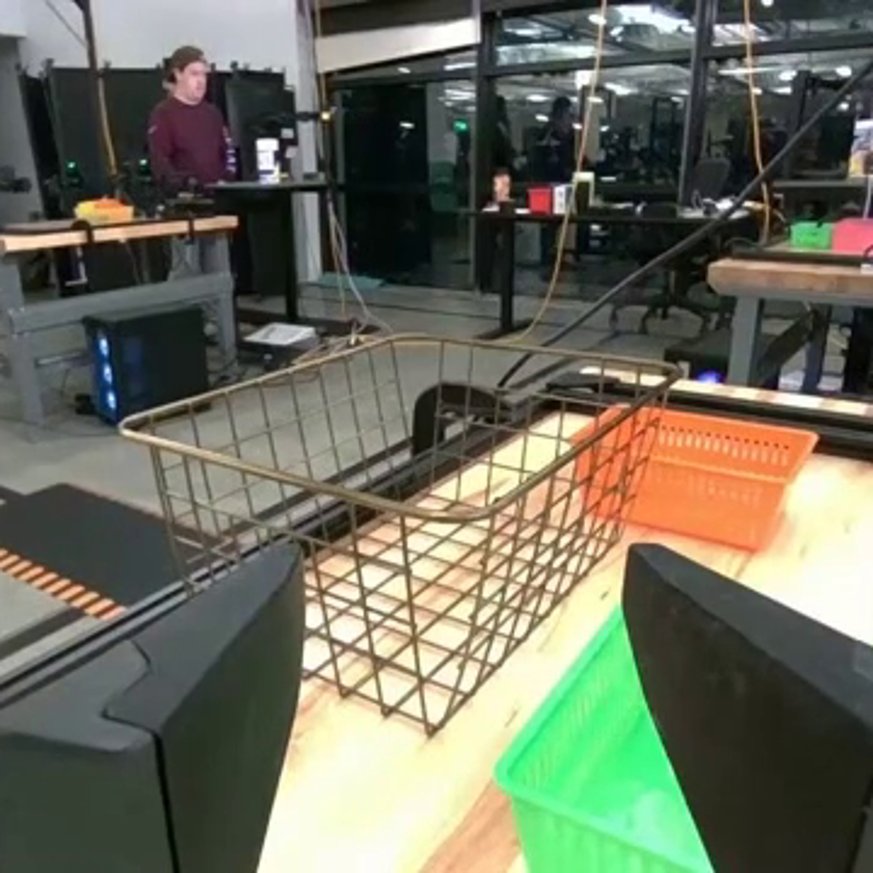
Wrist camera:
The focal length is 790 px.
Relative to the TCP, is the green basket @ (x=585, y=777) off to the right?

Yep.

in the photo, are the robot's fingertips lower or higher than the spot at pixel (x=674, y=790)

Higher.

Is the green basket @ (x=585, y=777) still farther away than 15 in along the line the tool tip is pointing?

Nope.

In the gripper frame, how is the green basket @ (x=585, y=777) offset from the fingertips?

2.5 in to the right, 7.0 in down, 6.1 in forward.

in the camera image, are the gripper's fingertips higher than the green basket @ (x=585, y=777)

Yep.

